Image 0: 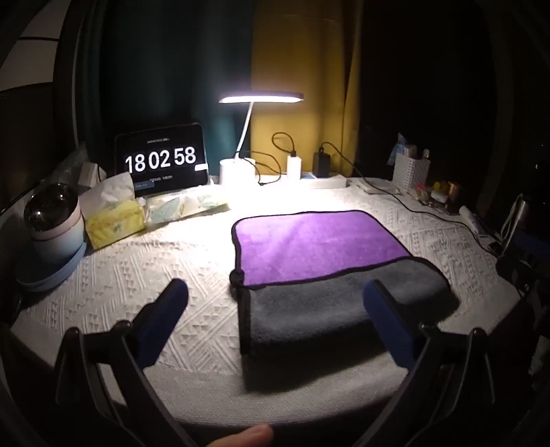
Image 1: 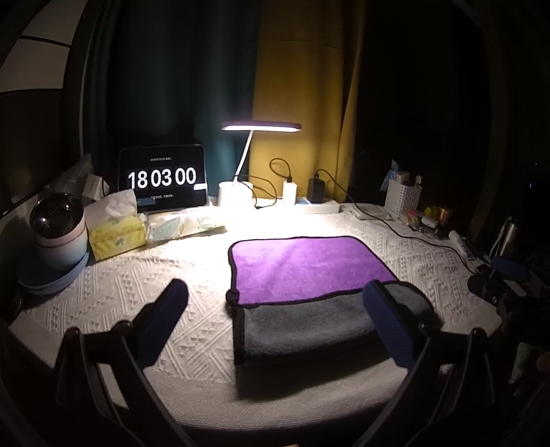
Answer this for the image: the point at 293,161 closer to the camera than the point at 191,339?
Nope
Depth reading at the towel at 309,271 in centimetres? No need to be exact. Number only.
36
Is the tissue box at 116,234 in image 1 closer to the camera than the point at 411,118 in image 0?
Yep
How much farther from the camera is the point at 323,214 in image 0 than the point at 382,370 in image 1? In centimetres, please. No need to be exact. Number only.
25
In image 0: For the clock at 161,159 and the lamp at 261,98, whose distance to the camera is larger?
clock
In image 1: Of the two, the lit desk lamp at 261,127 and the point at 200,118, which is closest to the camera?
lit desk lamp at 261,127
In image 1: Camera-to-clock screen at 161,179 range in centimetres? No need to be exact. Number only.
49
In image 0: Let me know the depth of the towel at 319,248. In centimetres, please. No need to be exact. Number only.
33
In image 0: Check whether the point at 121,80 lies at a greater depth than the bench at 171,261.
Yep
